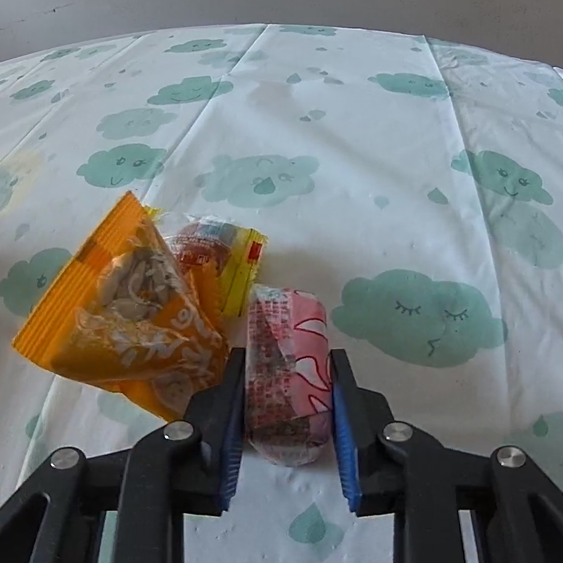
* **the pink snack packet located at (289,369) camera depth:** 4.0 in
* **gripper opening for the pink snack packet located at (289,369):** 0.9 in
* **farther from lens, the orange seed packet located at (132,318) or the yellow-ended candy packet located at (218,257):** the yellow-ended candy packet
